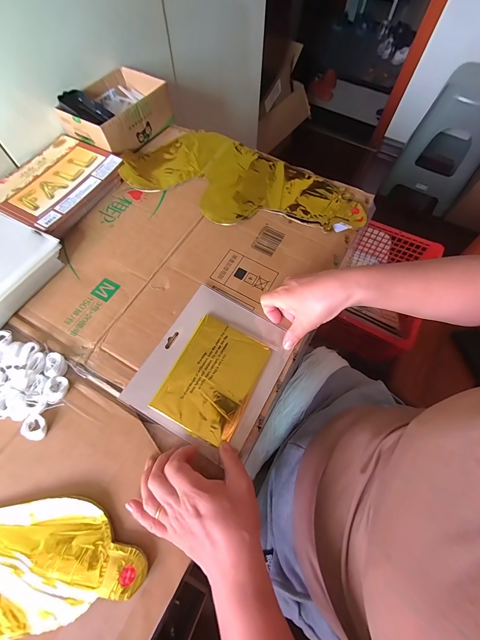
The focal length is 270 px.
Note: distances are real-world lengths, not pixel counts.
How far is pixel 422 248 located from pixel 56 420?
99.1cm

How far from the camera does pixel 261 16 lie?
89.9 cm

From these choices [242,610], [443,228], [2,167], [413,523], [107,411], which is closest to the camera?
[413,523]

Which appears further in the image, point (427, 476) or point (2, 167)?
point (2, 167)

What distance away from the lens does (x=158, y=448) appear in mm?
323

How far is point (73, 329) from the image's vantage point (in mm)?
382

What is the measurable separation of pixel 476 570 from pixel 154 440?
29.6cm

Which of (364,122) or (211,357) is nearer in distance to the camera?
(211,357)

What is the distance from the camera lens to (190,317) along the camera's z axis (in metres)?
0.39

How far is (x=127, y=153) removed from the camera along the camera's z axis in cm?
52.2

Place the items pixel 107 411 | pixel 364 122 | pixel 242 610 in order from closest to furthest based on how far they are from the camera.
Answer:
pixel 242 610, pixel 107 411, pixel 364 122

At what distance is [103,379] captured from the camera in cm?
35.6

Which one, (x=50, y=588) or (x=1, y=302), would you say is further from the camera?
(x=1, y=302)

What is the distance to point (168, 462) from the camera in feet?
0.92

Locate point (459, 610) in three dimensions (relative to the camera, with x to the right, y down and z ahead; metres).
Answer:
(0.119, 0.159, 0.148)

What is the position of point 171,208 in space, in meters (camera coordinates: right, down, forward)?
(-0.125, -0.200, 0.485)

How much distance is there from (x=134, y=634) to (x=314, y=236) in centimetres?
54.8

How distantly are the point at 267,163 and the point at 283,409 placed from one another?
1.630 feet

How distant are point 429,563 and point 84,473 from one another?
0.33 m

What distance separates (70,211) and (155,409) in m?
0.37

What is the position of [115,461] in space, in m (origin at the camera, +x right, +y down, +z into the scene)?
(-0.146, 0.167, 0.313)

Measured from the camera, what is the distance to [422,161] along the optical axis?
1.92 m

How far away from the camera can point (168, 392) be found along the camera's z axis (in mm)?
345
